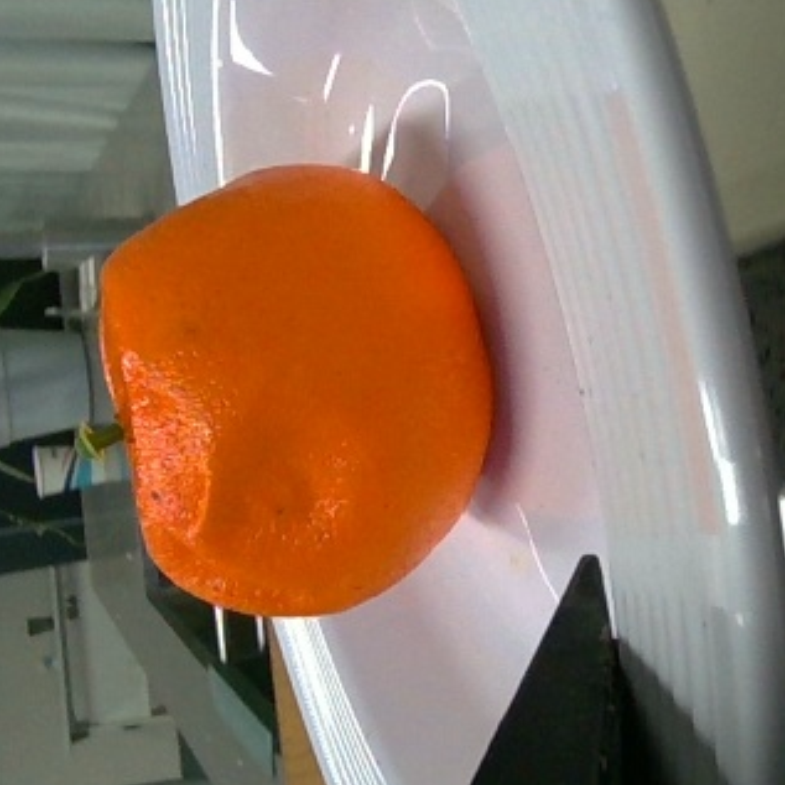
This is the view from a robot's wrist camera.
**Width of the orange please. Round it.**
5 cm.

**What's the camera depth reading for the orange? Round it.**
14 cm.

